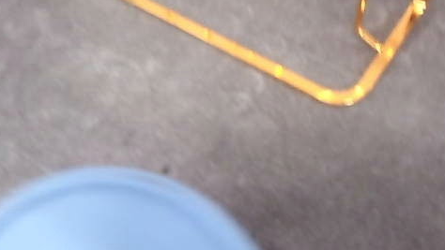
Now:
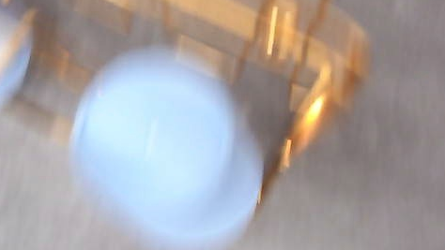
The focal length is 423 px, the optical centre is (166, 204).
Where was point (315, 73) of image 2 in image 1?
out of view
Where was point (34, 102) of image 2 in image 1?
out of view
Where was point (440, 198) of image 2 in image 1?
out of view
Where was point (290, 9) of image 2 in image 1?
out of view
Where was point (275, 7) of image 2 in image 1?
out of view
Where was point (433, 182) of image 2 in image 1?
out of view
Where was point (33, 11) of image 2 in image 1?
out of view
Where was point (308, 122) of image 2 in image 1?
out of view
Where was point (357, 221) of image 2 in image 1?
out of view
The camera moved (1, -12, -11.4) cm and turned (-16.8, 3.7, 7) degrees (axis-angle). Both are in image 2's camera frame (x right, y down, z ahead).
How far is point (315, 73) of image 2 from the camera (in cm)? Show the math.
Match in image 1: out of view, so can't triangulate
Depth ≈ 27.3 cm
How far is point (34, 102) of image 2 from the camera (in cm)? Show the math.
Match in image 1: out of view, so can't triangulate
Depth ≈ 29.8 cm
